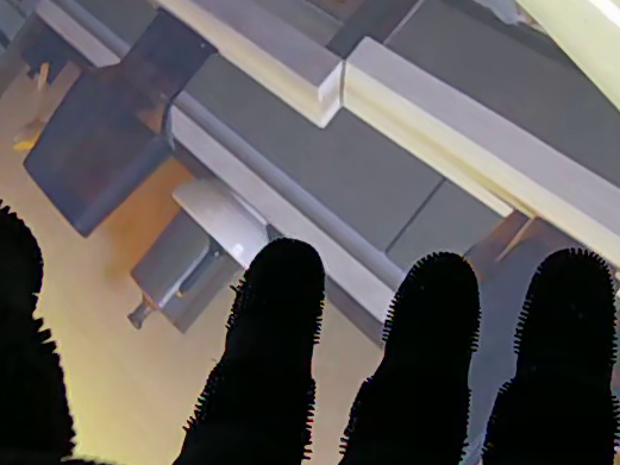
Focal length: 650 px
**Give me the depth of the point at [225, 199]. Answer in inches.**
approx. 25.6 in

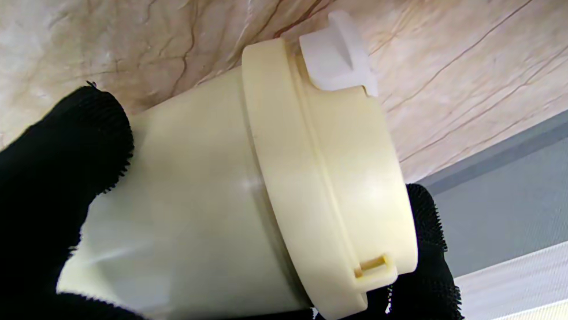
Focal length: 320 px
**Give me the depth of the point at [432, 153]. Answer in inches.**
approx. 9.6 in

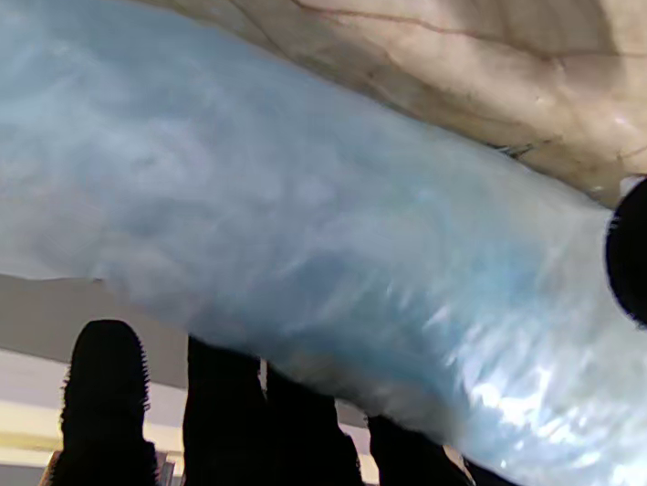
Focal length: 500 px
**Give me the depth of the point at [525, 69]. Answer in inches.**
approx. 4.4 in

